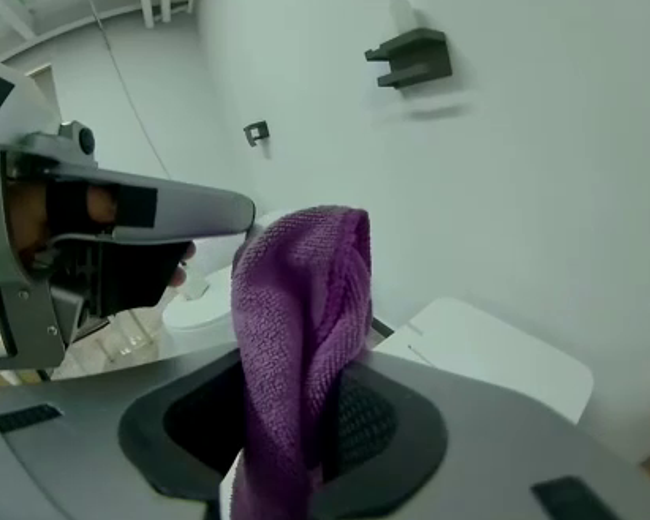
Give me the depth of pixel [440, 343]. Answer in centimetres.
52.1
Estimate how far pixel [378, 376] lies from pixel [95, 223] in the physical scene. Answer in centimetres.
13.7
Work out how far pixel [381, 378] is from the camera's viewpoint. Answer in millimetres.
79
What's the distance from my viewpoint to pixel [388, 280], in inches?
38.5
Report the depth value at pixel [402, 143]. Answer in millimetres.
621
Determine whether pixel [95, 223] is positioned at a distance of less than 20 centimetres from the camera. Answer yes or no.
Yes.
